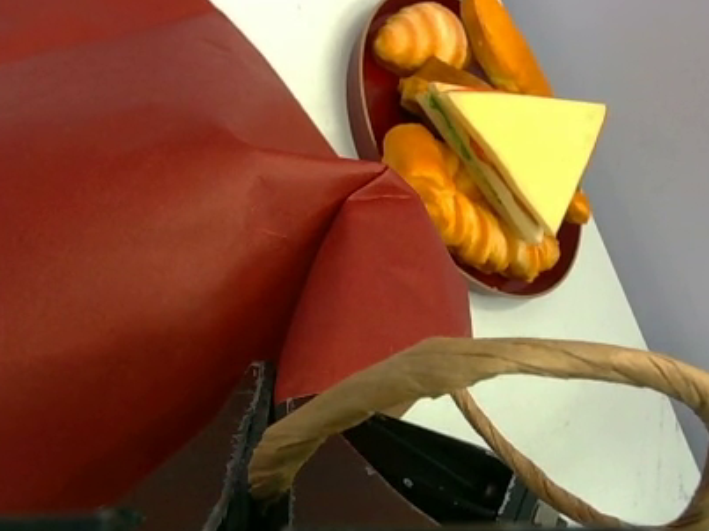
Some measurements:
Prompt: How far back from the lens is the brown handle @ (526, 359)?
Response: 3.4 in

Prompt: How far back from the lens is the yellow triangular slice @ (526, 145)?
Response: 20.1 in

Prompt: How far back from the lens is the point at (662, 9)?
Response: 28.7 in

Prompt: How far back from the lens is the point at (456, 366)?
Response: 3.5 in

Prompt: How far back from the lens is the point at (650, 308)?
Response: 31.9 in

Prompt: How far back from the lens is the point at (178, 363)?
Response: 7.1 in

